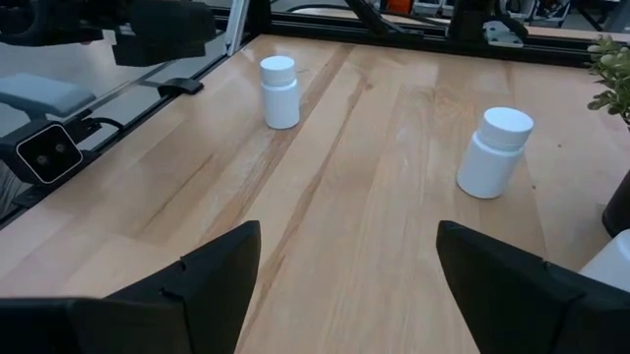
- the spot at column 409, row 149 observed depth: 33.3 cm
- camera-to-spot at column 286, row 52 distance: 53.3 cm
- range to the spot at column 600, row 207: 27.0 cm
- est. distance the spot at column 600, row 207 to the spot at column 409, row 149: 16.8 cm
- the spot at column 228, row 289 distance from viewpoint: 8.0 cm
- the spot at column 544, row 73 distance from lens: 46.4 cm
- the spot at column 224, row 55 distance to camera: 52.9 cm
